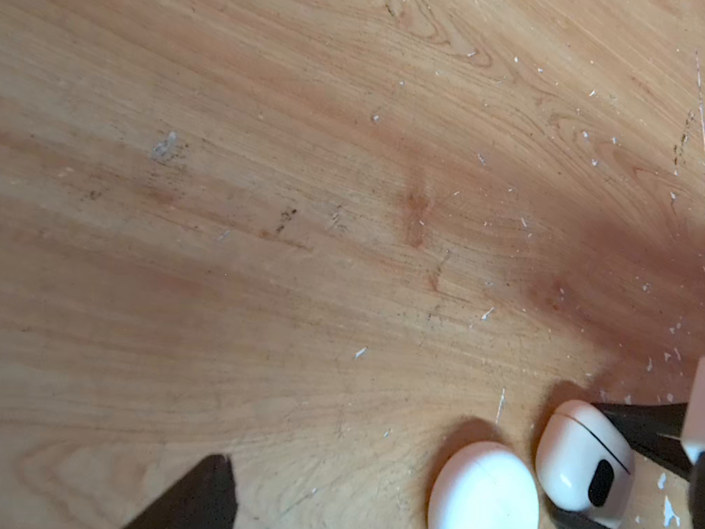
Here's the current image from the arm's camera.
The camera sees the spot at pixel <3, 74> at a depth of 17.9 cm.
The range from the camera to the spot at pixel <667, 109> is 30.3 cm.
Of the spot at pixel <604, 407> and the spot at pixel <112, 26>, the lower depth value goes to the spot at pixel <112, 26>.
Measured from the camera, the closer of the spot at pixel <694, 503> and the spot at pixel <67, 422> is the spot at pixel <694, 503>.
The spot at pixel <354, 325> is at a depth of 20.5 cm.
